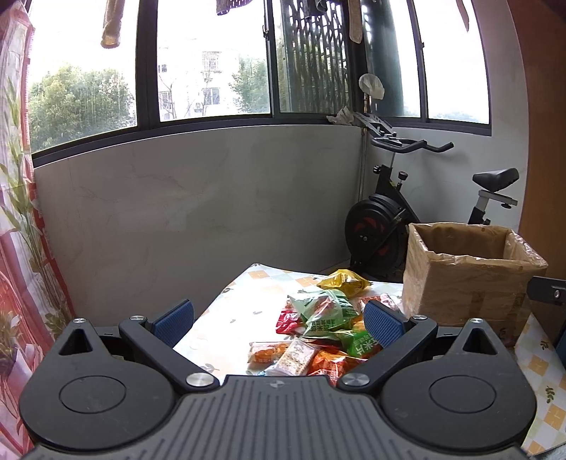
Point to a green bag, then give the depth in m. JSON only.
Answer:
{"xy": [325, 311], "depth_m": 0.531}

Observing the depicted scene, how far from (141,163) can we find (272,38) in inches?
43.43

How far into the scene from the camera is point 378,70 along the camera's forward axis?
1605 mm

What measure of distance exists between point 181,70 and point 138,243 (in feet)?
3.025

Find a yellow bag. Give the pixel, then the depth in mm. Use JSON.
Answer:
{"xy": [343, 280], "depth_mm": 656}

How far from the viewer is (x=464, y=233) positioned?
0.541 m

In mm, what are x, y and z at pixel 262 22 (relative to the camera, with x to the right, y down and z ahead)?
(-105, -1347, 1240)

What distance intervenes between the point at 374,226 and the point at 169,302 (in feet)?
4.056

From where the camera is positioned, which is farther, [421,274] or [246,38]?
[246,38]

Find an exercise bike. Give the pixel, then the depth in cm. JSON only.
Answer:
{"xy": [393, 212], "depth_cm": 137.7}

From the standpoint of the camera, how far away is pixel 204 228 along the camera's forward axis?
129.3 cm

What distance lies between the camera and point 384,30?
4.661 feet

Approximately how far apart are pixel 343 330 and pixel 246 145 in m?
1.071

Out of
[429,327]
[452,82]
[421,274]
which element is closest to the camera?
[429,327]

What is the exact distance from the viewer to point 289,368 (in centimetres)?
42.1

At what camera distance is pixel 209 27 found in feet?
3.622

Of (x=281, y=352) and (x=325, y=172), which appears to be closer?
(x=281, y=352)

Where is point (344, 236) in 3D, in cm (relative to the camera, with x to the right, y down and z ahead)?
(47.4, -2.2, 188.2)

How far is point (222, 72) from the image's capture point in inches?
49.26

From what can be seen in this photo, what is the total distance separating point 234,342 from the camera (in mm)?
558

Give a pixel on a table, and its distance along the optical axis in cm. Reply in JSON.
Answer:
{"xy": [244, 294], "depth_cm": 74.4}
